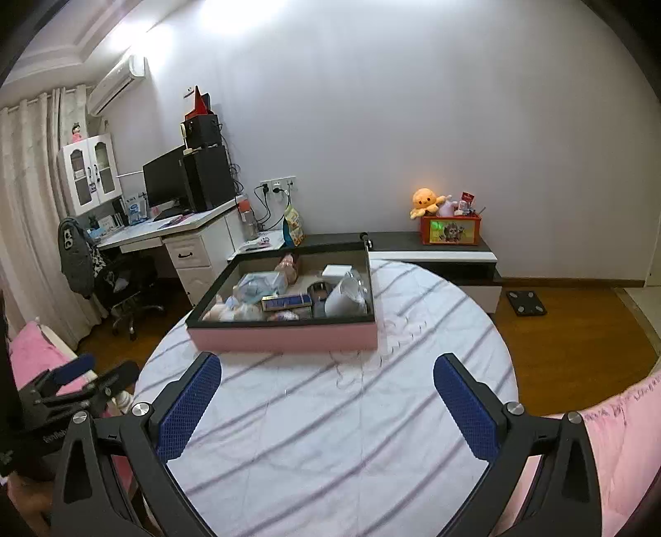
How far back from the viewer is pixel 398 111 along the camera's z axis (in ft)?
3.688

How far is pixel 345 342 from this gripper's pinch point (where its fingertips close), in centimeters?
20.1

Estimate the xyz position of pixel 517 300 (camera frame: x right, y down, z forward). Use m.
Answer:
(1.248, 0.112, 1.316)

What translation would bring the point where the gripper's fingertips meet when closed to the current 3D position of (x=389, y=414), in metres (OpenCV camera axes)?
(0.066, 0.102, 0.110)

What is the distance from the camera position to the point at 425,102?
3.456 feet

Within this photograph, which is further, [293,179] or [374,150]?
[293,179]

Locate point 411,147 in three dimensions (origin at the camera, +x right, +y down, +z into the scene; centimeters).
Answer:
(47.7, -75.5, 121.7)

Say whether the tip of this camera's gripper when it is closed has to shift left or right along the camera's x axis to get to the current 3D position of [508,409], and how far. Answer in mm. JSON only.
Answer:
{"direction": "right", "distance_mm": 59}

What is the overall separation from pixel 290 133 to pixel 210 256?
85.3 centimetres

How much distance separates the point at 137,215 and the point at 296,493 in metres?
2.490

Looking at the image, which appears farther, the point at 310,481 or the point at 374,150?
the point at 374,150

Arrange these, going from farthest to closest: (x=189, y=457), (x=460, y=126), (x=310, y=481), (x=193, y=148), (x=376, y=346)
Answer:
(x=193, y=148)
(x=460, y=126)
(x=376, y=346)
(x=189, y=457)
(x=310, y=481)

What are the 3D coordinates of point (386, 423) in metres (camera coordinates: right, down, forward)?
(0.063, 0.145, 0.230)

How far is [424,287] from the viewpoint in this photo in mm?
423

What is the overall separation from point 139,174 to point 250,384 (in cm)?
237.9

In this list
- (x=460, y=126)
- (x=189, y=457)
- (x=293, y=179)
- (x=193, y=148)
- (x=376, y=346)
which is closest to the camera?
(x=189, y=457)

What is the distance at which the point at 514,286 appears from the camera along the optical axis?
1443mm

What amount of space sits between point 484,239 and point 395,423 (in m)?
1.534

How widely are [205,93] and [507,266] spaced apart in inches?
88.34

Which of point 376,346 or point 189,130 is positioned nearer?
point 376,346

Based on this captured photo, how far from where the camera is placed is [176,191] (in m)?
1.490

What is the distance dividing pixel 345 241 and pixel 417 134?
75.2 centimetres

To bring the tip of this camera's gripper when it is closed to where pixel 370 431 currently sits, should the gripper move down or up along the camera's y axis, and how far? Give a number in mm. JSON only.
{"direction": "down", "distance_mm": 114}

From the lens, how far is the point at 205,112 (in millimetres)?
1138

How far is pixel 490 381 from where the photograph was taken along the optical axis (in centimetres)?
23.9

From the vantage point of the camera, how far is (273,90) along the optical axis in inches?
46.45

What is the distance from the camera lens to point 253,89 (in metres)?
1.189
